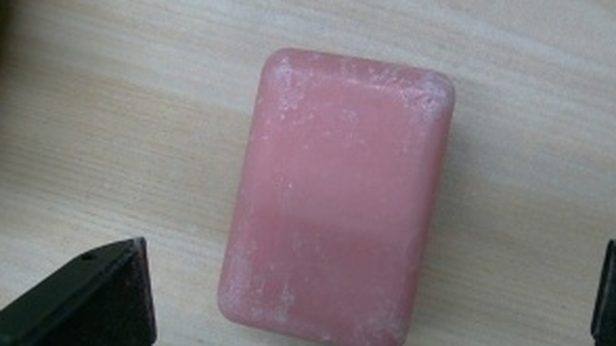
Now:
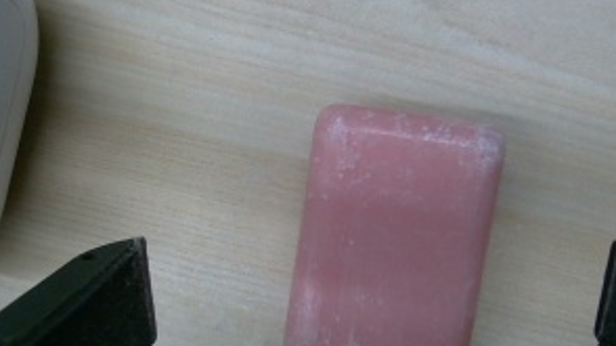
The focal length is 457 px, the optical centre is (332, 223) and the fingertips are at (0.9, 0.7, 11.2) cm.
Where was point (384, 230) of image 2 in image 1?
[324, 174]
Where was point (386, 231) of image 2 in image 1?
[327, 175]
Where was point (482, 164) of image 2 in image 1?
[429, 108]
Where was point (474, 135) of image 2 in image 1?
[421, 79]
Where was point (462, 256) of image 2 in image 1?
[404, 204]
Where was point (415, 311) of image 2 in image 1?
[354, 261]
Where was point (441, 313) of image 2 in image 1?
[381, 264]
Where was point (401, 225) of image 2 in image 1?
[342, 169]
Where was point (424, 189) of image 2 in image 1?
[367, 133]
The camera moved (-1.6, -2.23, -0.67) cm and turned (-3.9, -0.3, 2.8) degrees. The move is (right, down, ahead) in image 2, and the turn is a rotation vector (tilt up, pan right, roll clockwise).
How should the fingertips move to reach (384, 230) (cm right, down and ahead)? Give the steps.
Same point in image 1: (324, 174)
Lens distortion: small
Without the rotation = (324, 174) rotated by (3.9, 0.3, -2.8) degrees = (323, 143)
Disparity in y = 143 − 230 = -87 px
Pixels from centre = 143 − 223 = -80 px
Depth = (focal length × move down − pixels from centre × move ahead) / disparity = (457 × (-2.23) − (-80) × (-0.67)) / (-87) = (-1019.11 − 53.6) / (-87) = -1072.71 / (-87) = 12.3 cm
Right of the camera = (x − centre x) × depth / focal length = (384 − 332) × 12.3 / 457 = 1.4 cm
Down from the camera = (y − centre y) × depth / focal length = (230 − 223) × 12.3 / 457 = 0.2 cm
From the fingertips = (right, down, depth) − fingertips = (1.4, 0.2, 12.3) − (0.9, 0.7, 11.2) = (0.5, -0.5, 1.1) cm
Would the fingertips close on that exact spot? maybe
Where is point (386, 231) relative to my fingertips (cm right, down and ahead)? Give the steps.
Same point in image 1: (327, 175)
Lens distortion: small
Without the rotation = (327, 175) rotated by (3.9, 0.3, -2.8) degrees = (326, 144)
Disparity in y = 144 − 231 = -87 px
Pixels from centre = 144 − 223 = -79 px
Depth = (focal length × move down − pixels from centre × move ahead) / disparity = (457 × (-2.23) − (-79) × (-0.67)) / (-87) = (-1019.11 − 52.93) / (-87) = -1072.04 / (-87) = 12.3 cm
Right of the camera = (x − centre x) × depth / focal length = (386 − 332) × 12.3 / 457 = 1.5 cm
Down from the camera = (y − centre y) × depth / focal length = (231 − 223) × 12.3 / 457 = 0.2 cm
From the fingertips = (right, down, depth) − fingertips = (1.5, 0.2, 12.3) − (0.9, 0.7, 11.2) = (0.6, -0.5, 1.1) cm
Would the fingertips close on that exact spot? maybe
